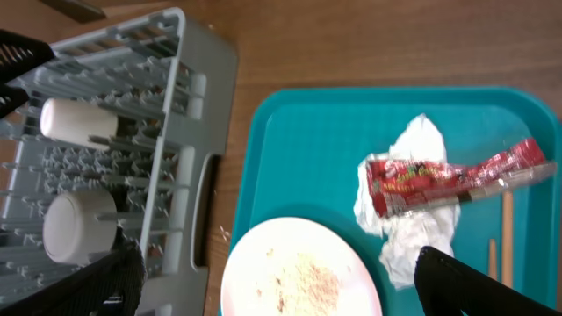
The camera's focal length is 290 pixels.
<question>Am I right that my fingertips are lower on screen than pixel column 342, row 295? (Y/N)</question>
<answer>N.</answer>
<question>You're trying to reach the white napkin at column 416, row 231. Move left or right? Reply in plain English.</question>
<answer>Going by the photo, right.</answer>
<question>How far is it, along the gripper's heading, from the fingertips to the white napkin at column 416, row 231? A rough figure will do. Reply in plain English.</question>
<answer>Approx. 13 cm.</answer>
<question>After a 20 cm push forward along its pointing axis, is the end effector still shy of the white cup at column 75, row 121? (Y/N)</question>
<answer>Y</answer>
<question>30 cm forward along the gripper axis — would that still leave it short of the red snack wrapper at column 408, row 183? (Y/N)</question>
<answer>N</answer>
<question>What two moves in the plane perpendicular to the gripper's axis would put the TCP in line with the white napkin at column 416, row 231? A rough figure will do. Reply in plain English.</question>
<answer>The alignment correction needed for the white napkin at column 416, row 231 in the tool frame is 12 cm right and 9 cm down.</answer>
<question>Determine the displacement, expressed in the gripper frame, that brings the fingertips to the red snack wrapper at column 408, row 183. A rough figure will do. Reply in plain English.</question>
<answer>It's 12 cm right, 6 cm down and 15 cm forward.</answer>
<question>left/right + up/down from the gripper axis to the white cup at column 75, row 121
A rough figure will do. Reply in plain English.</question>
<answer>Aligning the claw with the white cup at column 75, row 121 in the end effector's frame takes 29 cm left and 5 cm down.</answer>
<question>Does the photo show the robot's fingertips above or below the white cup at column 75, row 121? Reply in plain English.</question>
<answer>In the photo, the robot's fingertips are below the white cup at column 75, row 121.</answer>
